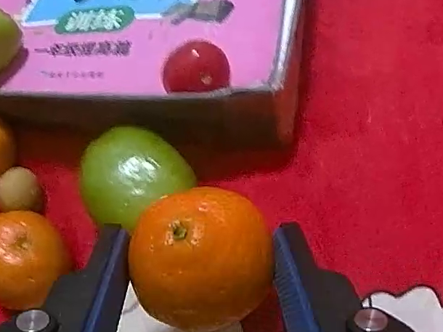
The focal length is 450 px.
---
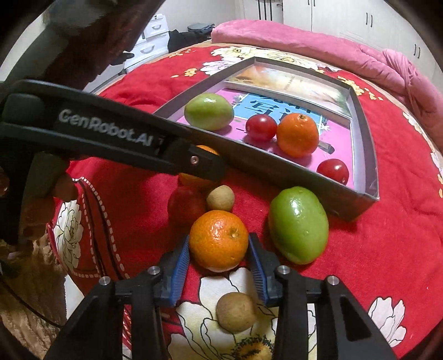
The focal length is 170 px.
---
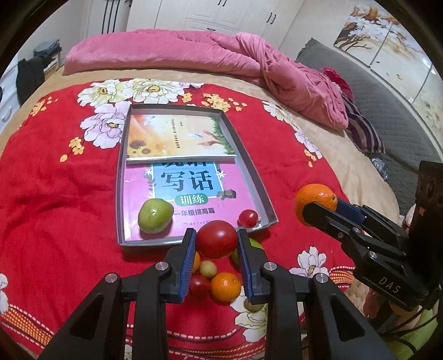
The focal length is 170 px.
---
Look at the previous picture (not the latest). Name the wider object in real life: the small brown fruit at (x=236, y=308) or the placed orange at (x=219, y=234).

The placed orange

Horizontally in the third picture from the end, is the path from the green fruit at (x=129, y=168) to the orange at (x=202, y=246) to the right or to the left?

Right

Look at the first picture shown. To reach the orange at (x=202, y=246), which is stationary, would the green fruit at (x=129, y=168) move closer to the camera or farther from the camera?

Closer

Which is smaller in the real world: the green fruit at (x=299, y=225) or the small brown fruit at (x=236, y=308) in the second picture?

The small brown fruit

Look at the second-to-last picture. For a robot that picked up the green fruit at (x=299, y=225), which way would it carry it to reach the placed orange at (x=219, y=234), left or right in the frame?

Left

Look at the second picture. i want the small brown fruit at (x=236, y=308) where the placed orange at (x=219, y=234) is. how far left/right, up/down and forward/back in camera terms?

0.4 inches left / 1.7 inches up / 0.7 inches forward

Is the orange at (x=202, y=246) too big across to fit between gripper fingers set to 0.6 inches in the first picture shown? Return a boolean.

True

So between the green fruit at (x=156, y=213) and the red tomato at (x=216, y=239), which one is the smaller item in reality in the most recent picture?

The red tomato

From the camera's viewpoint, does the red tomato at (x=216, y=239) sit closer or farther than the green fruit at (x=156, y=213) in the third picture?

Closer

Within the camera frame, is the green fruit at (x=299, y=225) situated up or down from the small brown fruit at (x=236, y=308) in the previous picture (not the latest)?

Up

